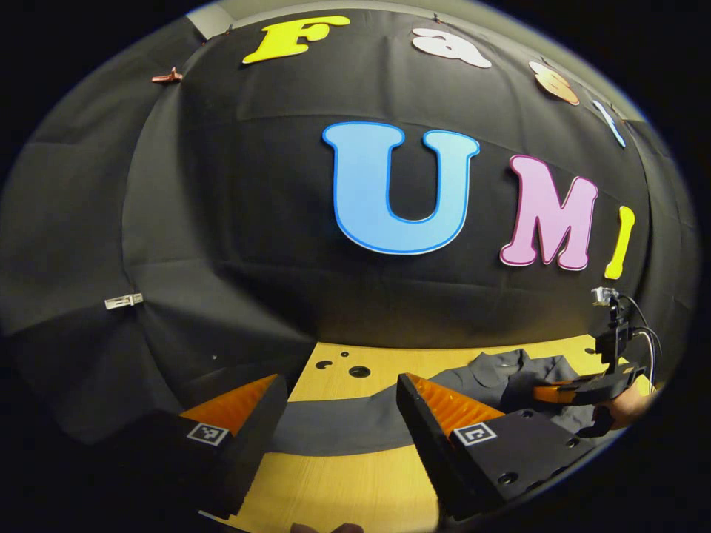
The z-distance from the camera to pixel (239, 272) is 52.2 centimeters.
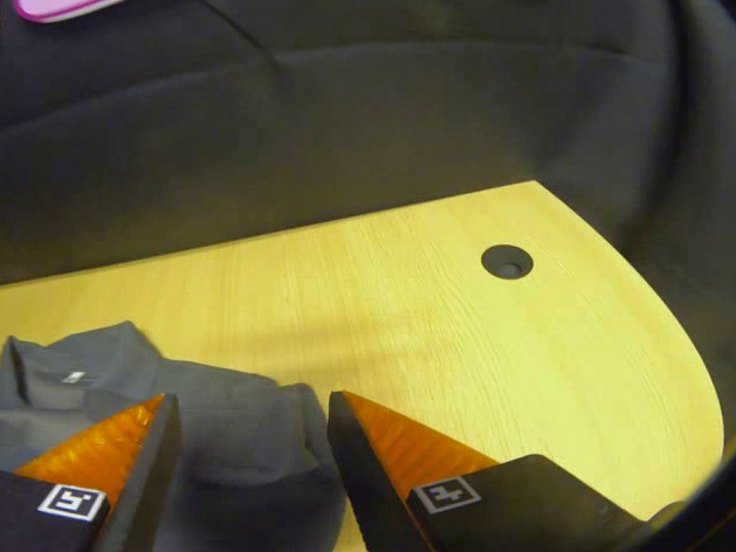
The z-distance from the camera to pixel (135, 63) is 20.2 centimeters.
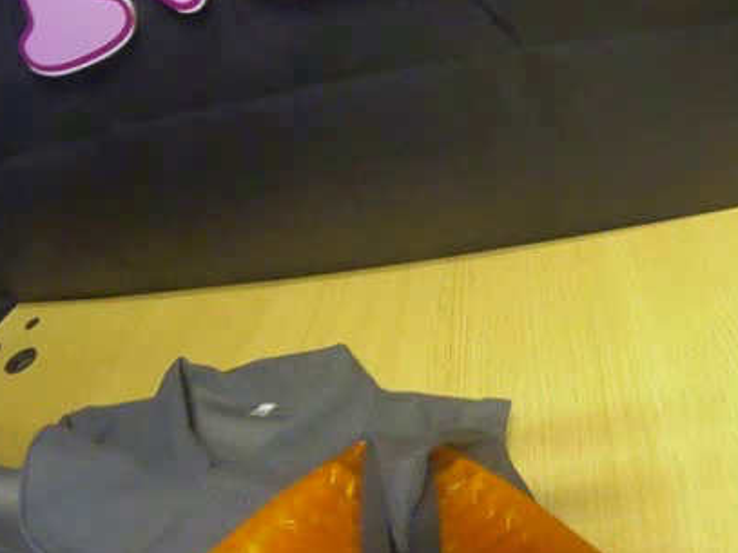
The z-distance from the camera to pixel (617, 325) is 42.5 centimeters.
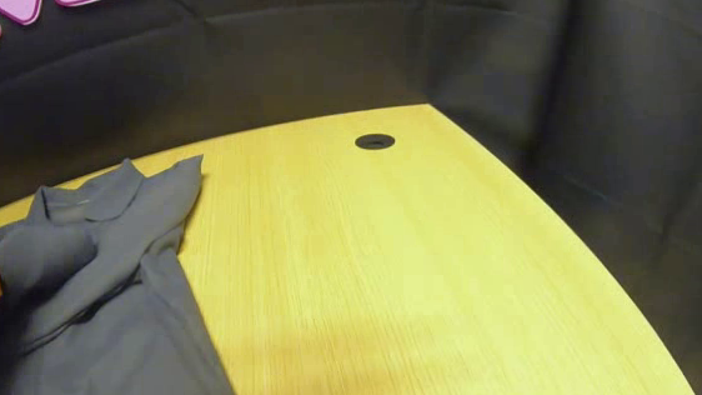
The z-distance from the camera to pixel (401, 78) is 65.5 centimeters.
